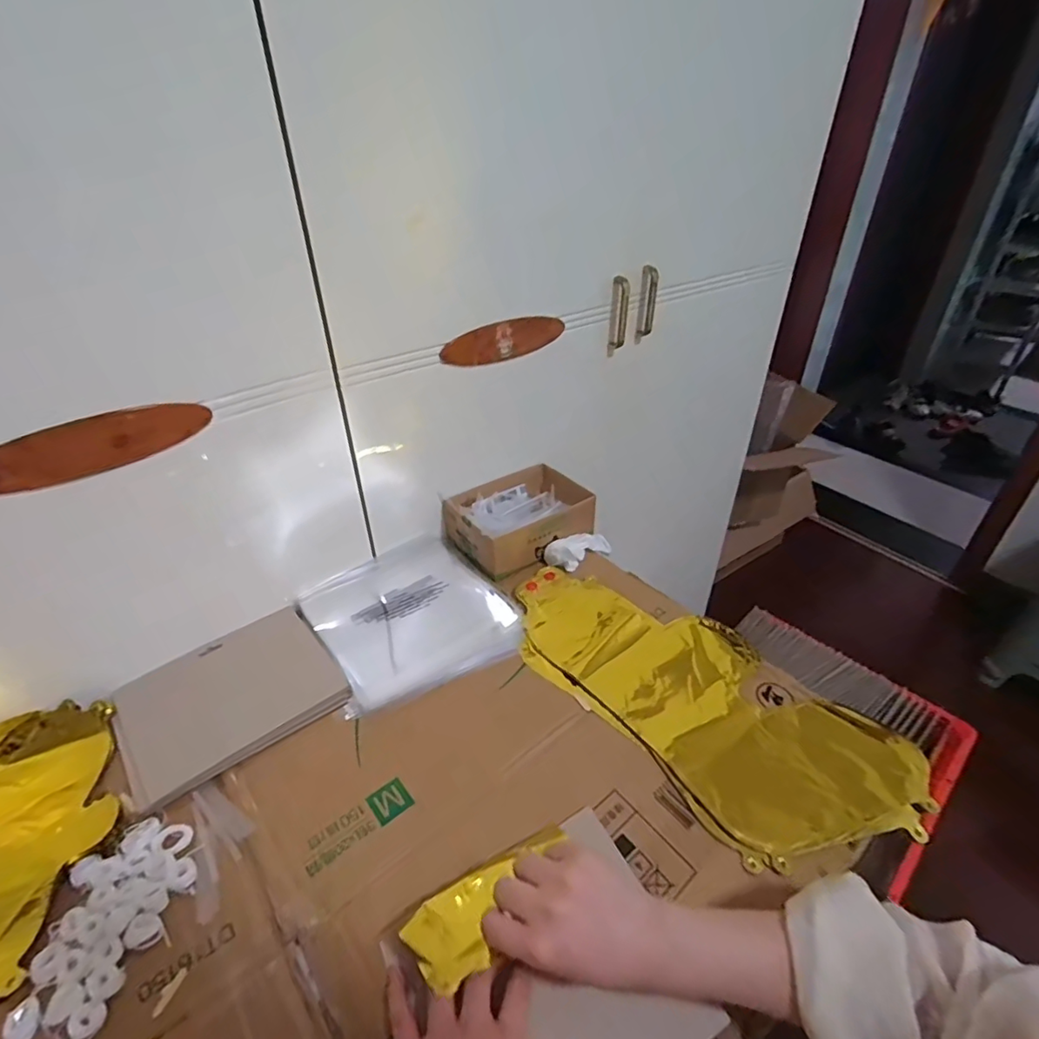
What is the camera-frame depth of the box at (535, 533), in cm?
79.0
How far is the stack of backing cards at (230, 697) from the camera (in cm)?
57.1
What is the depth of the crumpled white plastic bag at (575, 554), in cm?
77.0
